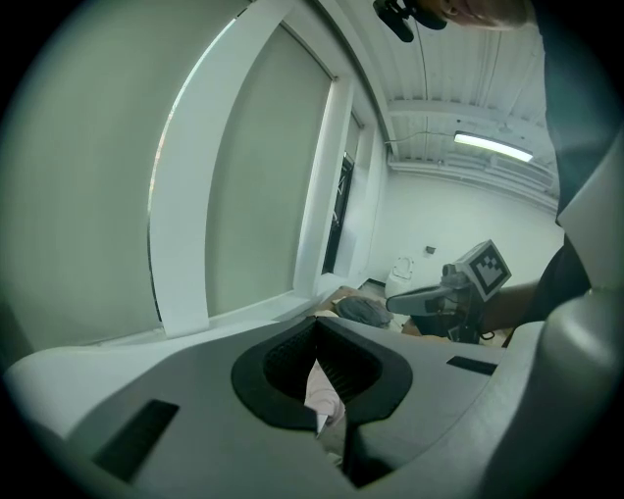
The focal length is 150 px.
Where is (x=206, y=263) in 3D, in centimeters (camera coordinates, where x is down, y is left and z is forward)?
(7.5, 56.2, 69.7)

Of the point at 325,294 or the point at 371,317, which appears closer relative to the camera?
the point at 371,317

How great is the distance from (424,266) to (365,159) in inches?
96.79

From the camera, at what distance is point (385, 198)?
117.67 inches

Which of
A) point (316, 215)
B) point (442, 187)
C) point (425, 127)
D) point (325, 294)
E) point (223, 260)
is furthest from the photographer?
point (442, 187)

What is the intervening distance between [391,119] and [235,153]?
2.62m

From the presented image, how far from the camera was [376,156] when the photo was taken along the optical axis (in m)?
1.98

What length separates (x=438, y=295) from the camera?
17.8 cm

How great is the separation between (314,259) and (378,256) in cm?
239.1

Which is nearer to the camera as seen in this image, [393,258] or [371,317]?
[371,317]

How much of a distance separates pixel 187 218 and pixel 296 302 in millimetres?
1013

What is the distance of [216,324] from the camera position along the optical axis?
2.383 ft

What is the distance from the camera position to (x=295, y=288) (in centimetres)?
137.6

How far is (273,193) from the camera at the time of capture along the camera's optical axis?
0.95m

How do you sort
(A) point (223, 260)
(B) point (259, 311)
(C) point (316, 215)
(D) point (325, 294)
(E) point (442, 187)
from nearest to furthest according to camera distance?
(A) point (223, 260) → (B) point (259, 311) → (C) point (316, 215) → (D) point (325, 294) → (E) point (442, 187)

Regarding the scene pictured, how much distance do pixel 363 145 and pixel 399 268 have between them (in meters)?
2.29

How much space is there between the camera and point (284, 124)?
0.83 meters

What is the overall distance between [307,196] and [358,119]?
167.8 centimetres

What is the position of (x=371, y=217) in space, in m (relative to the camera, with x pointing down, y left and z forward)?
(-0.548, -1.004, 2.374)

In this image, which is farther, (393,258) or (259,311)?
(393,258)

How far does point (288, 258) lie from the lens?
1246 millimetres

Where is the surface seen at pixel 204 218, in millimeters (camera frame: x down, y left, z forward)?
(-123, 426, 508)

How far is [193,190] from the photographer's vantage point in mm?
446
